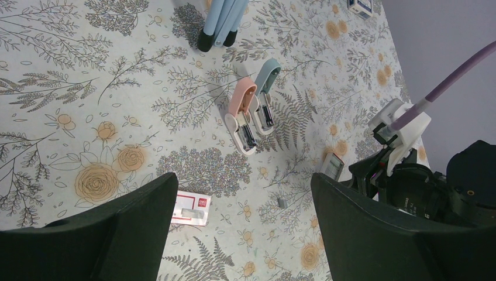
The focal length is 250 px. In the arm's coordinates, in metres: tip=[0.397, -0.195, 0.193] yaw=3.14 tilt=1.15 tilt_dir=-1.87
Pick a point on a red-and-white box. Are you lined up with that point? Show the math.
Red-and-white box: pixel (192, 207)
Going straight down, the gripper lands at: (165, 182)
Gap right in the picture ≈ 0.029 m
Gap up in the picture ≈ -0.029 m
Picture right, in the arm's axes = (cos(yaw), sin(yaw)) = (cos(3.14), sin(3.14)) = (-1.000, 0.002)
Picture up, in the arm's axes = (-sin(yaw), cos(yaw)) = (-0.002, -1.000)
Move = gap right · picture right + gap up · picture up = 0.029 · (-1.000, 0.002) + (-0.029) · (-0.002, -1.000) = (-0.029, 0.029) m
Target = tip + move = (0.397, -0.195) + (-0.029, 0.029) = (0.368, -0.166) m
Distance to move = √((-0.029)² + 0.029²) = 0.041 m
Lined up (within 0.02 m)? 0.041 ≥ 0.02, so no
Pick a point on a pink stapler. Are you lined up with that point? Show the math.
Pink stapler: pixel (238, 117)
Going straight down, the gripper lands at: (165, 182)
Gap right in the picture ≈ 0.084 m
Gap up in the picture ≈ 0.087 m
Picture right, in the arm's axes = (cos(yaw), sin(yaw)) = (cos(3.14), sin(3.14)) = (-1.000, 0.002)
Picture up, in the arm's axes = (-sin(yaw), cos(yaw)) = (-0.002, -1.000)
Move = gap right · picture right + gap up · picture up = 0.084 · (-1.000, 0.002) + 0.087 · (-0.002, -1.000) = (-0.084, -0.087) m
Target = tip + move = (0.397, -0.195) + (-0.084, -0.087) = (0.313, -0.282) m
Distance to move = √((-0.084)² + (-0.087)²) = 0.121 m
Lined up (within 0.02 m)? 0.121 ≥ 0.02, so no
